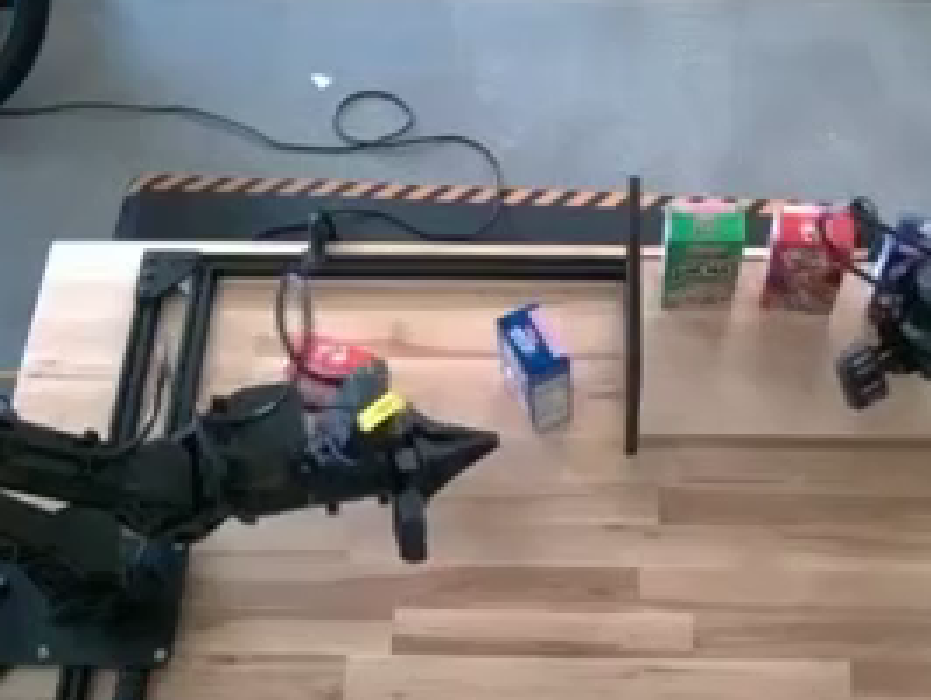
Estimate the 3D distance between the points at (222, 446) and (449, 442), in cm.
19.1
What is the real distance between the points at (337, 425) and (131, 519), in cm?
16.8
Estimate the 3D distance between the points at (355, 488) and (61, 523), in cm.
23.9
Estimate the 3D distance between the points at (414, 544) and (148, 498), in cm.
19.7
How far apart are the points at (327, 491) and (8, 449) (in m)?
0.229
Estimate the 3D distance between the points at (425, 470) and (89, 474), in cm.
24.2
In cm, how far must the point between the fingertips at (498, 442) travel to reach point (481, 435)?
1.7
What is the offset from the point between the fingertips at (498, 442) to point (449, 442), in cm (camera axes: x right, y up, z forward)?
-4.0, 0.0, -1.0
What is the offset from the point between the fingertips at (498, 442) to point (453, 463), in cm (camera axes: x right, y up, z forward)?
-3.6, -1.7, -1.6
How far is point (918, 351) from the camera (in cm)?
95.9
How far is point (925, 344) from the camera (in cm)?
94.8
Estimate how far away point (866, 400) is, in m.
0.969
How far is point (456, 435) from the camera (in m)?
0.920
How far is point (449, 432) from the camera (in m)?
0.921
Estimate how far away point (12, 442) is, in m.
0.747
